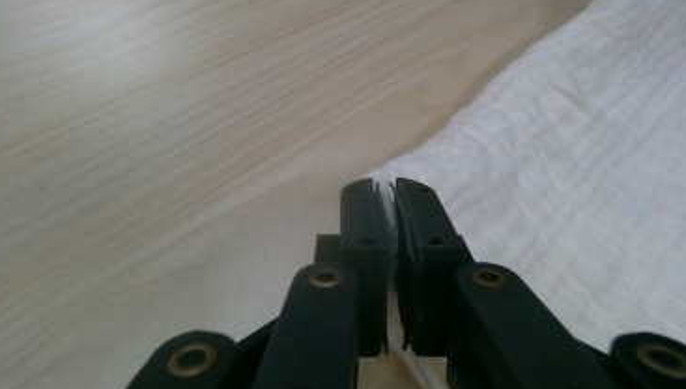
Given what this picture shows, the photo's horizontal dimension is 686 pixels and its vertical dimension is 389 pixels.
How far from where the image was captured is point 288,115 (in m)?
0.163

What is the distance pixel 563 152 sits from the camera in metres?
0.168

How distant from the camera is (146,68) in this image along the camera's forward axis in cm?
16.2

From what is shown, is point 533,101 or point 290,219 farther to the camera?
point 533,101

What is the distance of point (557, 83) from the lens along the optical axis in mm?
186

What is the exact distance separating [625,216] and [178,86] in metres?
0.184

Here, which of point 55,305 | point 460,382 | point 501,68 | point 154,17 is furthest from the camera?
point 501,68

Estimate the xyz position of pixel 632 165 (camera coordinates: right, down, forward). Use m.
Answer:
(0.127, -0.013, 0.175)

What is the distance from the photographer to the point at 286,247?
5.21 inches

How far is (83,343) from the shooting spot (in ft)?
0.352

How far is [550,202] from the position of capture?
0.152 meters

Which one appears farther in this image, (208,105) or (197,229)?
(208,105)

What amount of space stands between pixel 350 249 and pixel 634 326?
0.323 ft

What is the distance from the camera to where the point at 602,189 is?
164 millimetres

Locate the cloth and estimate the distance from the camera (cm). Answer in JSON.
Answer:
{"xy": [584, 150], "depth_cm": 17.2}

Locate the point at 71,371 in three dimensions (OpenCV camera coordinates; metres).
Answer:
(-0.069, 0.045, 0.104)

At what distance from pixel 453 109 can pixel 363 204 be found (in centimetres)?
10.8

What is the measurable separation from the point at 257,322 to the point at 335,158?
0.219ft
